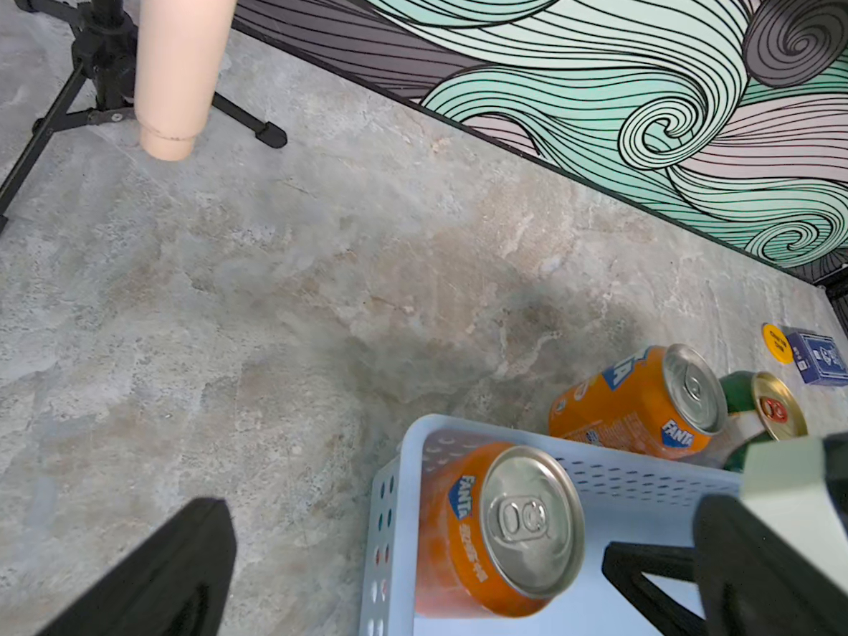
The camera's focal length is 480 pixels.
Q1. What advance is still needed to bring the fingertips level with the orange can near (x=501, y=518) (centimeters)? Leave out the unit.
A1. 6.7

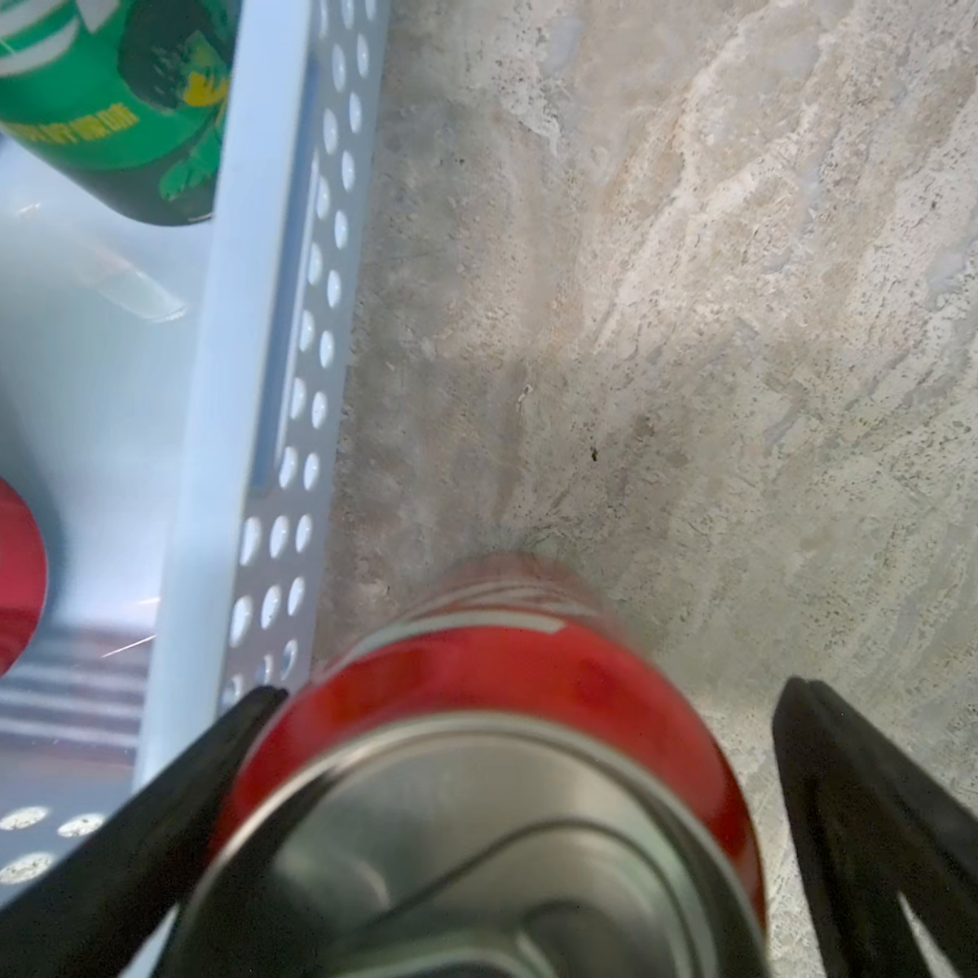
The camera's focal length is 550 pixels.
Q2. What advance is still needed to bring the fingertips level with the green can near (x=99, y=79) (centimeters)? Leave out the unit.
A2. 7.2

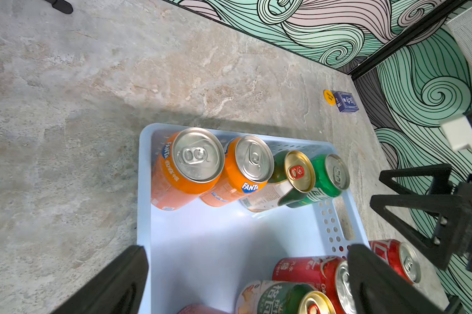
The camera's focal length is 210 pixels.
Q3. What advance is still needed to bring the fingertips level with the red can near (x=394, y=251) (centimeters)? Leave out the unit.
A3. 15.5

